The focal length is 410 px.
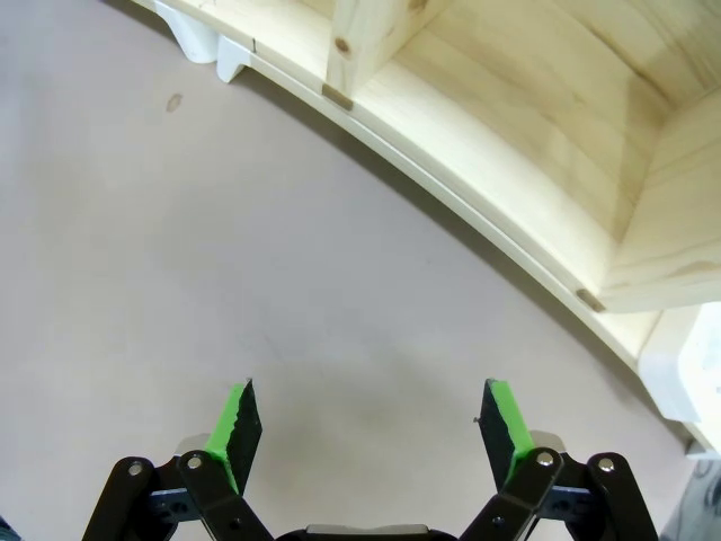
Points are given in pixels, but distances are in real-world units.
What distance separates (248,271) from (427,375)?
0.135 meters

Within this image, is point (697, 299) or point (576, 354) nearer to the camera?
point (697, 299)

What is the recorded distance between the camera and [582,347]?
283 millimetres

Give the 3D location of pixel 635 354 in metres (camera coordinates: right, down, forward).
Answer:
(0.187, 0.050, 0.230)

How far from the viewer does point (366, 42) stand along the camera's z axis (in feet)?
0.543

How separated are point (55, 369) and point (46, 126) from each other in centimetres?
19.5

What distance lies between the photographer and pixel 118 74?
0.261 m

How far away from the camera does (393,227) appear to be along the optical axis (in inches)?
10.76

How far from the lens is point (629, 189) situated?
226mm

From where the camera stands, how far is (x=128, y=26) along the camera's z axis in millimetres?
268

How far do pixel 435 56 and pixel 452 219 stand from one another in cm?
11.3

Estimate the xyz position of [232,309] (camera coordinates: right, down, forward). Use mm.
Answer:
(-82, 18, 251)

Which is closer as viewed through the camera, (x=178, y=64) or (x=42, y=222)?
(x=42, y=222)

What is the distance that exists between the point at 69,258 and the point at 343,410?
0.720 feet

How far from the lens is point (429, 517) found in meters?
0.248

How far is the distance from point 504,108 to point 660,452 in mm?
334

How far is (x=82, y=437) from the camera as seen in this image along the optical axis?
22.1 centimetres

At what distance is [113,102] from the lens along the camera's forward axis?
0.844 ft

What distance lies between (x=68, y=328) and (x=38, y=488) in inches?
5.17

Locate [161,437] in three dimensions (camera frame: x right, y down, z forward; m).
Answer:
(-0.130, 0.103, 0.231)

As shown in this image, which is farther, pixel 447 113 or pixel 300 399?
pixel 300 399
